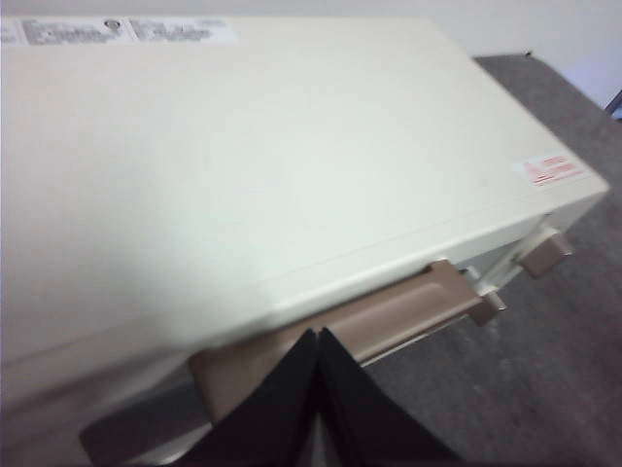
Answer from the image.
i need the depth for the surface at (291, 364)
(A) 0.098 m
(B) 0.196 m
(A) 0.098 m
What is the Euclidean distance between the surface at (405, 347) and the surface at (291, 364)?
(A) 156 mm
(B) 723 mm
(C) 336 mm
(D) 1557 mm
(C) 336 mm
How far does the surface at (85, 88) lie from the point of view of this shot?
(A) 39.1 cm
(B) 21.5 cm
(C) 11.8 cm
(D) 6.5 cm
(B) 21.5 cm
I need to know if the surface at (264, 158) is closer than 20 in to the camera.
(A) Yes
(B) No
(A) Yes
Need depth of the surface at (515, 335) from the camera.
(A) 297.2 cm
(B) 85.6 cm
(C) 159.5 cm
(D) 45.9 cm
(D) 45.9 cm
